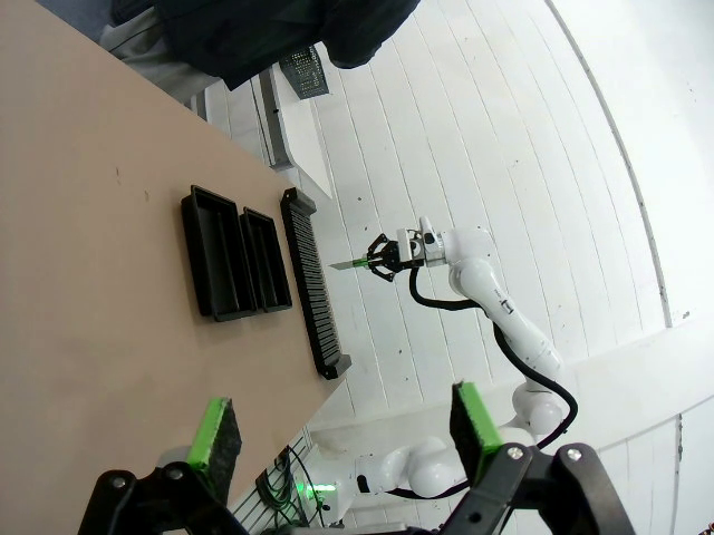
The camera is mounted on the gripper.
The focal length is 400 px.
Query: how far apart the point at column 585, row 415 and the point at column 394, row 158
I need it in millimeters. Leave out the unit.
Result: 1750
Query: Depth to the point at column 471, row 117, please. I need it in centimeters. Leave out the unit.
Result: 208.6
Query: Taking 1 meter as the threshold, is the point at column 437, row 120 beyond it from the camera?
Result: Yes.
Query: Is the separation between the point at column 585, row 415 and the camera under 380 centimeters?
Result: Yes.
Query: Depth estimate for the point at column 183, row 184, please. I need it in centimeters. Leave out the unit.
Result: 53.4
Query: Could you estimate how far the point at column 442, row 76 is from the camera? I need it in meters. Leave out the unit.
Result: 2.135
